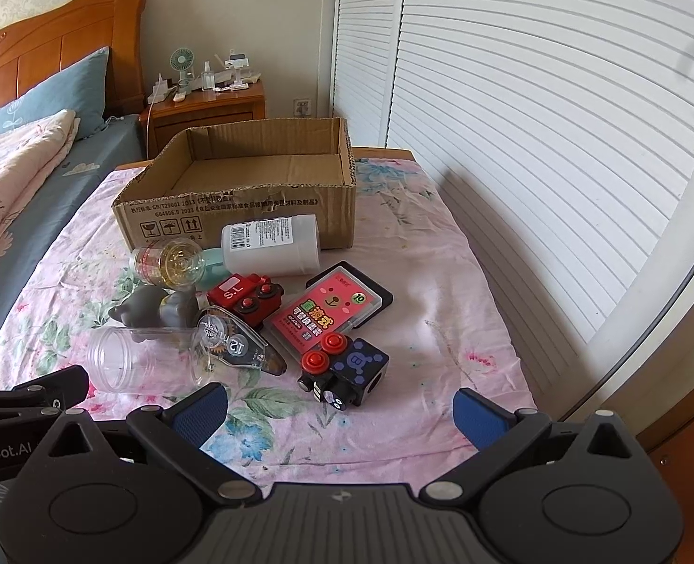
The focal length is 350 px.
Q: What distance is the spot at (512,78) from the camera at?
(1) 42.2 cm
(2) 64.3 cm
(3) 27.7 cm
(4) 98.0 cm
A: (1)
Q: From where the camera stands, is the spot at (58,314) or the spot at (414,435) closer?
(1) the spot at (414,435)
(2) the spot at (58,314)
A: (1)
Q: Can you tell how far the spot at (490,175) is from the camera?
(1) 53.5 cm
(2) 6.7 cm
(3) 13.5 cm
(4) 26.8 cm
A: (1)
